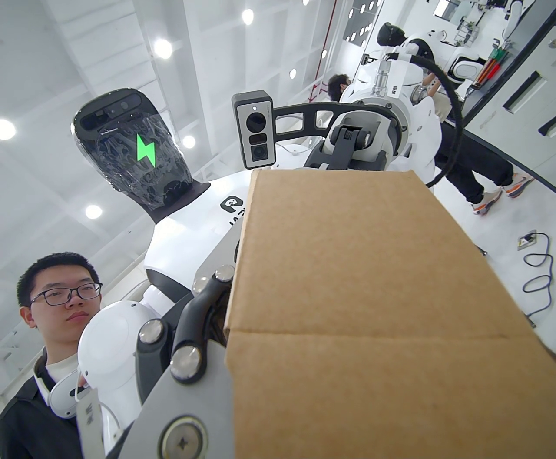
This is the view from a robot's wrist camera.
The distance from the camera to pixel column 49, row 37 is 95.2 in.
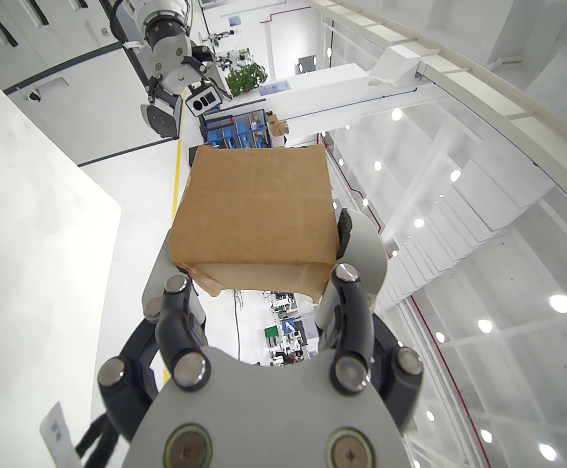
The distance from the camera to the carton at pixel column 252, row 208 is 4.3 in.
